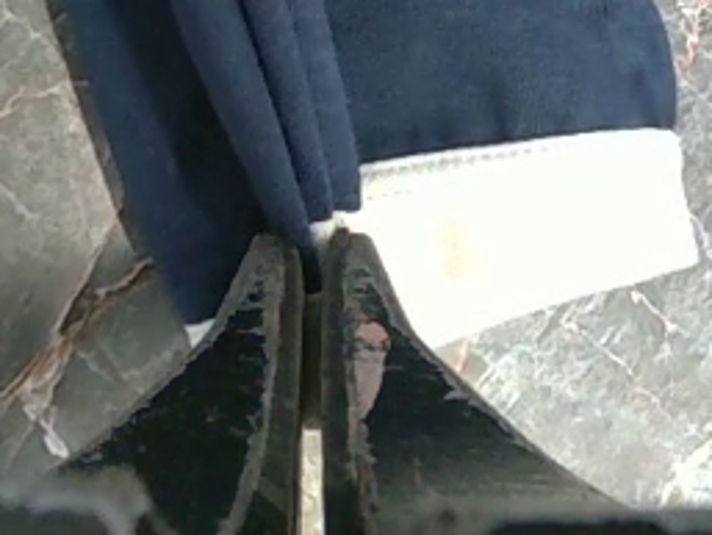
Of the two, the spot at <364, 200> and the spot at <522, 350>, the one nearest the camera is the spot at <364, 200>.
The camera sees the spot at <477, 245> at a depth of 16.5 centimeters.
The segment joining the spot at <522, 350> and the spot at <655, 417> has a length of 2.7 centimeters.
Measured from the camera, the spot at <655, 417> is 18.9 centimeters away.
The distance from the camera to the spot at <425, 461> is 8.5 centimeters.
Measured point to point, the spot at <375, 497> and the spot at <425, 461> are 0.9 centimeters apart.
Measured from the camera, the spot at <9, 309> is 14.4 centimeters away.
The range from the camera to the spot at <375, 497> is 7.6 centimeters.
